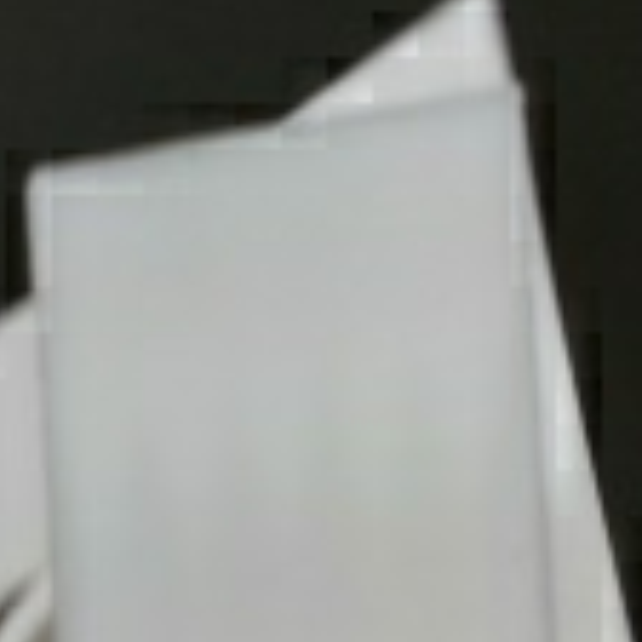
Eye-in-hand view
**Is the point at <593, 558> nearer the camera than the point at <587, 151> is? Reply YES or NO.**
YES

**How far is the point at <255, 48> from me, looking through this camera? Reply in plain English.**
Approximately 159 mm.

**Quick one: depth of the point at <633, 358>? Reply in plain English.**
It's about 172 mm away.

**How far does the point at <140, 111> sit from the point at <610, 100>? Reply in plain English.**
They're about 85 mm apart.

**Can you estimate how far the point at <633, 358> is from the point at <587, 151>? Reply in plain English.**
Roughly 23 mm in a straight line.

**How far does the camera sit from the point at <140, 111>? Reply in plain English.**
156 mm from the camera.

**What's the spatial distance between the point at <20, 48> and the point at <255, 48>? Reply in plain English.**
approx 40 mm

